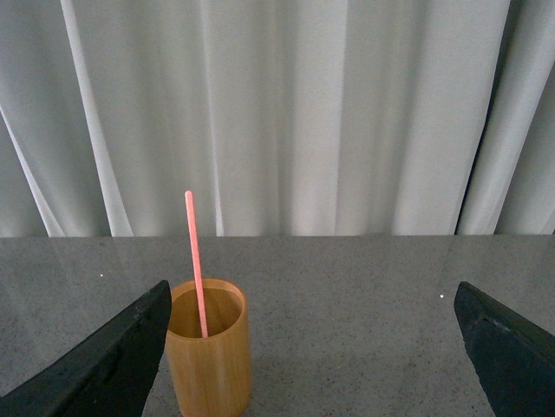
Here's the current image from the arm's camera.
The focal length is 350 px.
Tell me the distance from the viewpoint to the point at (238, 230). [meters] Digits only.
0.657

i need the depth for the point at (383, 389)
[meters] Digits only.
0.384

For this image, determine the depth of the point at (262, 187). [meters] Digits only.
0.618

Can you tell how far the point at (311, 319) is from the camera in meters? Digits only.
0.475

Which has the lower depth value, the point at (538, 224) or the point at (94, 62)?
point at (94, 62)

